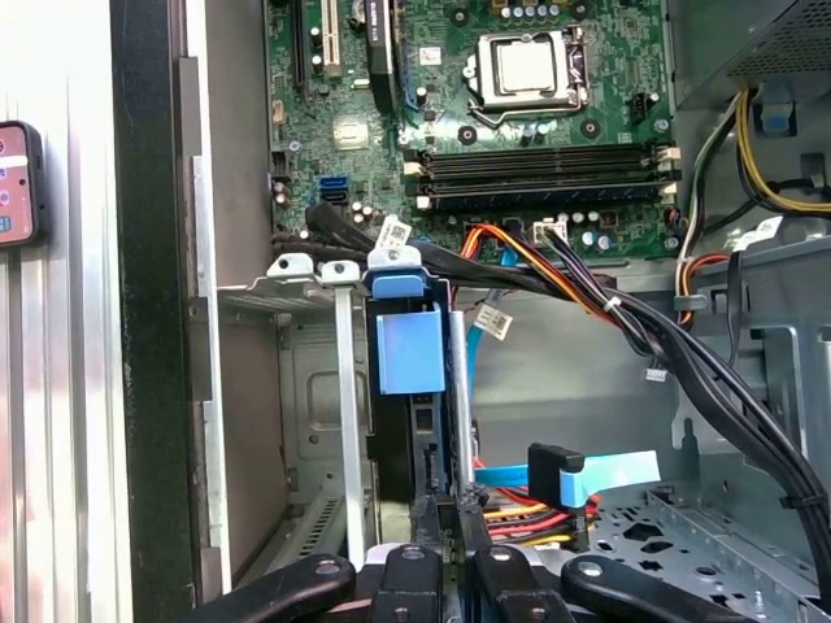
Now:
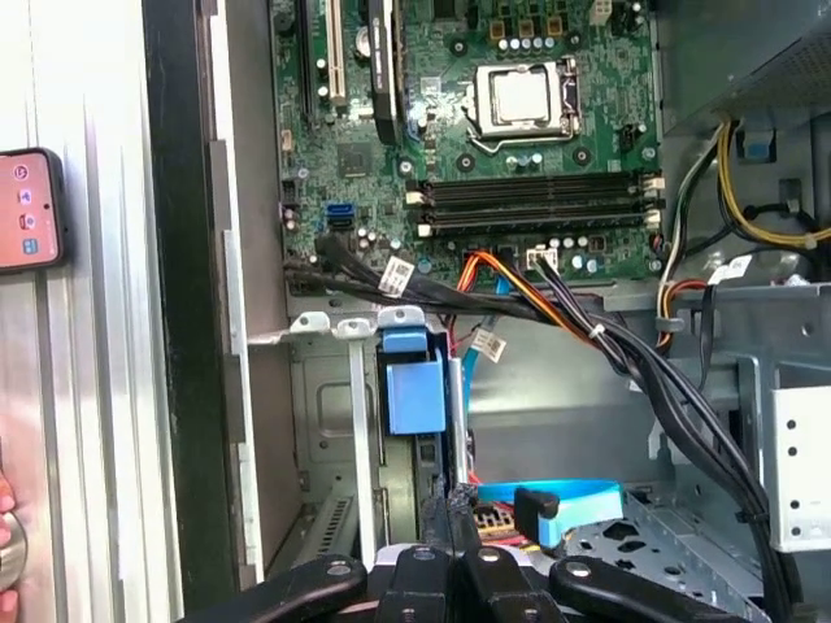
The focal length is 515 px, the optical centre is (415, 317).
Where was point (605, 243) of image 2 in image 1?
[617, 219]
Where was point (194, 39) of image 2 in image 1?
out of view
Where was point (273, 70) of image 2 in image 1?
[265, 40]
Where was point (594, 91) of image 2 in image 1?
[602, 61]
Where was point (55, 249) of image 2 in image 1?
[29, 227]
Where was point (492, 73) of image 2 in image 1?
[495, 42]
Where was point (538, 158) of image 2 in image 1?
[544, 130]
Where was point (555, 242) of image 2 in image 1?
[563, 216]
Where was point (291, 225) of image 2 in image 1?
[281, 198]
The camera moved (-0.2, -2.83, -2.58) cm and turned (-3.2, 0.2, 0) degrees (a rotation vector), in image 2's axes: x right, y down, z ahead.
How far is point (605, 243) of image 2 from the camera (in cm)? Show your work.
Match in image 1: (617, 219)
Lens distortion: small
Corrected for the turn = (617, 219) rotated by (3.2, -0.2, 0) degrees = (617, 189)
Parallax in y = 189 - 243 = -54 px
Pixels from centre = 189 - 317 = -128 px
Depth = (focal length × move down - pixels from centre × move ahead) / parallax = (515 × (-2.83) - (-128) × (-2.58)) / (-54) = (-1457.45 - 330.24) / (-54) = -1787.69 / (-54) = 33.1 cm
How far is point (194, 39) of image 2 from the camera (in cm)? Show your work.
Match in image 1: out of view, so can't triangulate
Depth ≈ 17.5 cm
